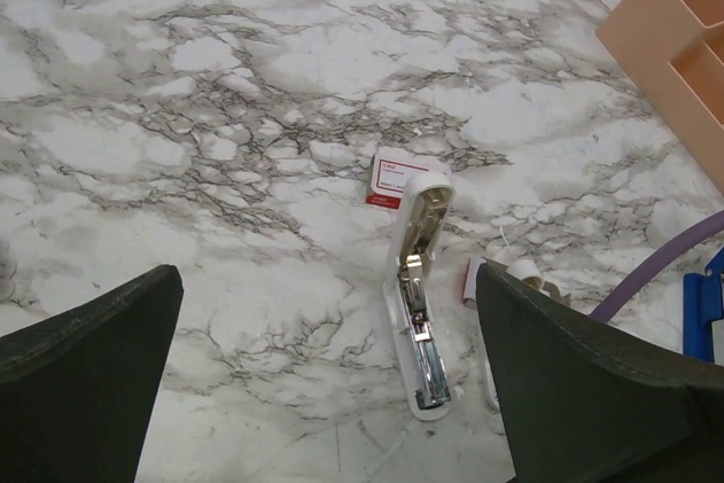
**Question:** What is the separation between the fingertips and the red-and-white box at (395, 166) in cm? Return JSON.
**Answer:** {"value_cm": 27.2}

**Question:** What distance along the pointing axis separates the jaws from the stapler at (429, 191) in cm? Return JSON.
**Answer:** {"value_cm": 12.1}

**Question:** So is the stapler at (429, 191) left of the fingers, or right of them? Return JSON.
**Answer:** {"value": "right"}

